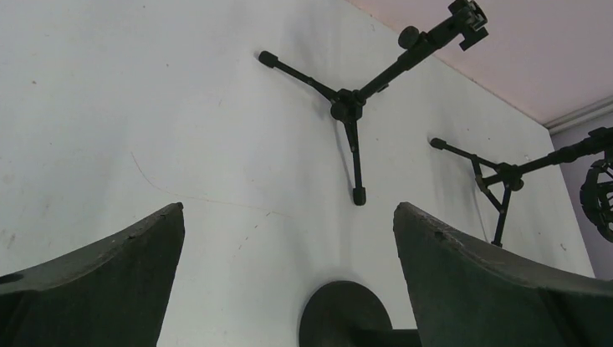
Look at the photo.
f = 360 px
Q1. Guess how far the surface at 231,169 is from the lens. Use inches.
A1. approx. 14.0 inches

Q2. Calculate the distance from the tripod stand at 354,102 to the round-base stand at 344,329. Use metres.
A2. approx. 0.250 metres

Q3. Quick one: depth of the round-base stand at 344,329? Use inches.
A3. approx. 13.7 inches

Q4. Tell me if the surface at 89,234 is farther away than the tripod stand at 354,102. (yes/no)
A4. no

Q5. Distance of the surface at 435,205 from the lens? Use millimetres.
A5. approx. 524 millimetres

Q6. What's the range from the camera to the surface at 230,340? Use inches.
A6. approx. 11.7 inches

